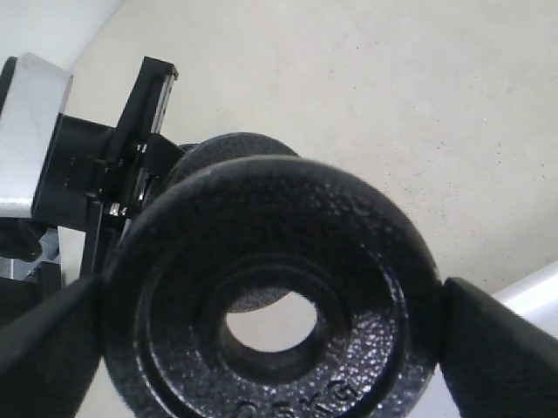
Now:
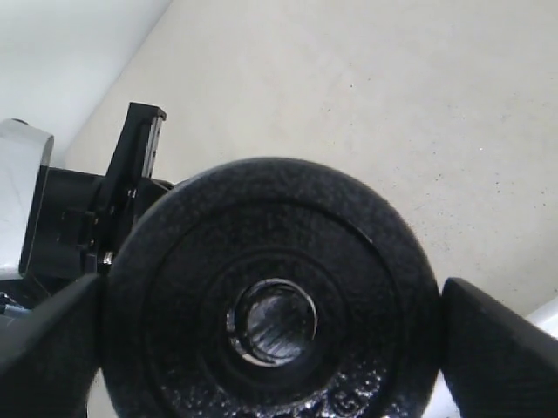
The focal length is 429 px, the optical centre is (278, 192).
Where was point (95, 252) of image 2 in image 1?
[102, 201]
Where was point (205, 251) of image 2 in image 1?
moved
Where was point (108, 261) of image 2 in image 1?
[114, 213]
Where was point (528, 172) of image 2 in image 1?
[529, 145]
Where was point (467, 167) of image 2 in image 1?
[470, 137]
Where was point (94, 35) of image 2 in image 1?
out of view
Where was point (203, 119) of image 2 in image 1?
[199, 73]
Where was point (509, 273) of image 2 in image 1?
[503, 240]
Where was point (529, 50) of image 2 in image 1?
[540, 24]
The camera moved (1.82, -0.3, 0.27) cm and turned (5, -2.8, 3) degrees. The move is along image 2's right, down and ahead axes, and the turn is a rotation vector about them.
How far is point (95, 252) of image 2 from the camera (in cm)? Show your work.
Match in image 1: (102, 201)
Lens distortion: small
With the camera's turn undone = (102, 201) rotated by (-5, 2.8, -3) degrees = (127, 247)
Parallax in x = 127 - 95 = 32 px
Pixels from centre = 127 - 278 = -151 px
Depth = (focal length * move right - pixels from centre * move ahead) / parallax = (429 * 1.82 - (-151) * 0.27) / 32 = (780.78 - (-40.77)) / 32 = 821.55 / 32 = 25.7 cm
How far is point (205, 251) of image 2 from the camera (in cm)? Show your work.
Match in image 1: it moved, so can't triangulate
Depth by eye ~ 9.4 cm
